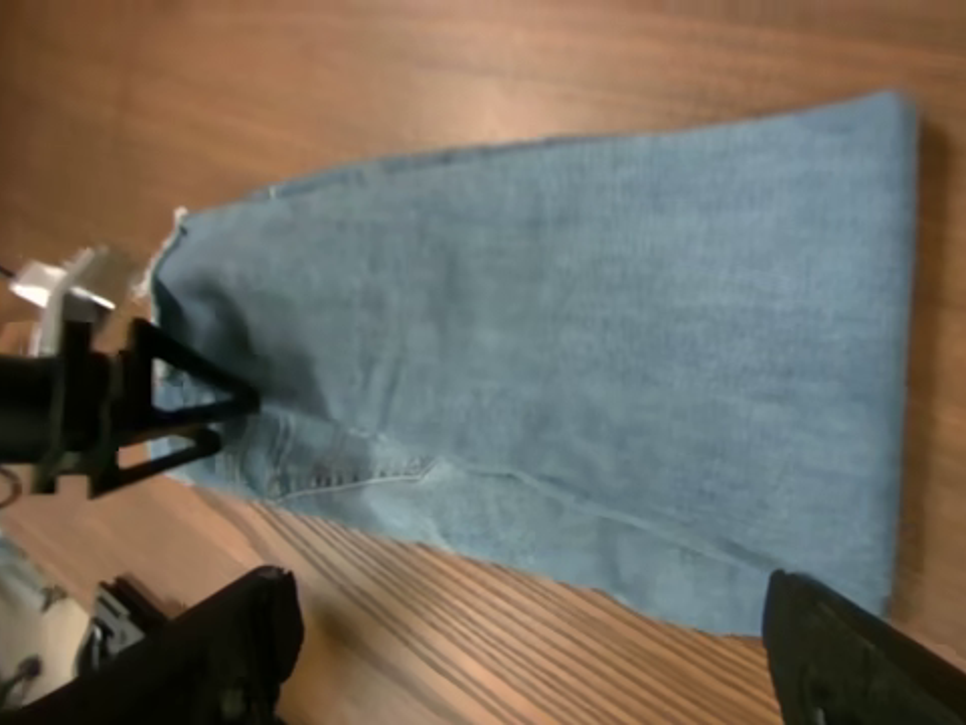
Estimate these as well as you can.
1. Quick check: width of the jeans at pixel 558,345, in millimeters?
236 mm
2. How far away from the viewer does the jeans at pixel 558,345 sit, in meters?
0.342 m
